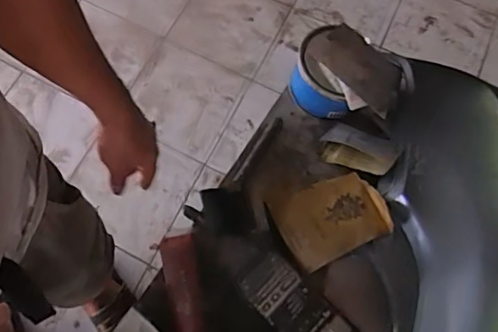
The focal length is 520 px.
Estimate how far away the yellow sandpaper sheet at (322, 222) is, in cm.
75.8
